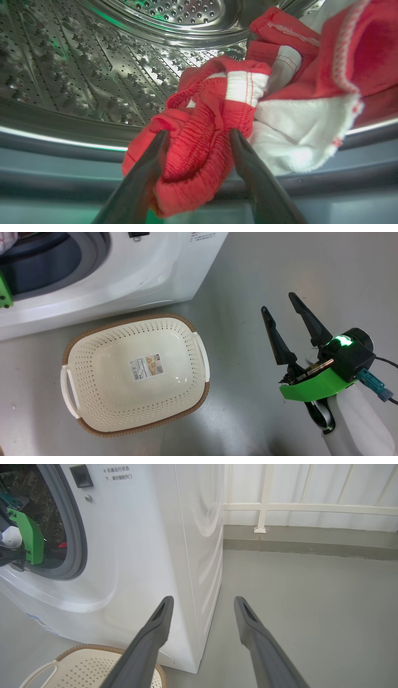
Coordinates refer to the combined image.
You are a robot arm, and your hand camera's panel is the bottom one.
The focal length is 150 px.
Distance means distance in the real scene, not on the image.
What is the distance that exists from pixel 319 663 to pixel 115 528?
1.986 ft

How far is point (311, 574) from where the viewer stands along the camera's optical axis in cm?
77.3

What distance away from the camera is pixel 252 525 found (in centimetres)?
112.3

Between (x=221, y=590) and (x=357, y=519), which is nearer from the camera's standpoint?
(x=221, y=590)

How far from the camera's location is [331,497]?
0.904 meters

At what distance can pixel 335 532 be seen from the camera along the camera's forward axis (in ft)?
3.188

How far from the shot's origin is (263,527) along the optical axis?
40.44 inches

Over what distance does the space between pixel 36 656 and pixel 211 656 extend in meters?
0.635

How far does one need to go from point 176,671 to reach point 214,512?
460 mm

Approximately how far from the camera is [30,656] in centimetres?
52.4

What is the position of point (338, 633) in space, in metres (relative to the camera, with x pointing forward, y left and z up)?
(0.510, -0.485, -0.154)

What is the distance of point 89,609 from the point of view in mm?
335

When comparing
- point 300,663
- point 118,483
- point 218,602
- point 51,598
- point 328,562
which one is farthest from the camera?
point 328,562

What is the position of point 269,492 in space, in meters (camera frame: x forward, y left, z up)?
(0.894, -0.428, 0.577)

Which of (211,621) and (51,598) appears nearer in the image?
(51,598)

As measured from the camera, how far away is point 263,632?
76 millimetres

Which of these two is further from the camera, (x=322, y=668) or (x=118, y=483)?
(x=322, y=668)

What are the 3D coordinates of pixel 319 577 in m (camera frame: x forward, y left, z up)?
(0.745, -0.605, 0.054)

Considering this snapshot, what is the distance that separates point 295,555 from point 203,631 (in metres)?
0.828

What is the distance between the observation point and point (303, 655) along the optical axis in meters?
0.464

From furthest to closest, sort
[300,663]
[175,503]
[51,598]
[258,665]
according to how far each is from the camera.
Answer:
[300,663]
[51,598]
[175,503]
[258,665]

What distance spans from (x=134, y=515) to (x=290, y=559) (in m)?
0.957

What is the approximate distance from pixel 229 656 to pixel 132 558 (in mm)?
421
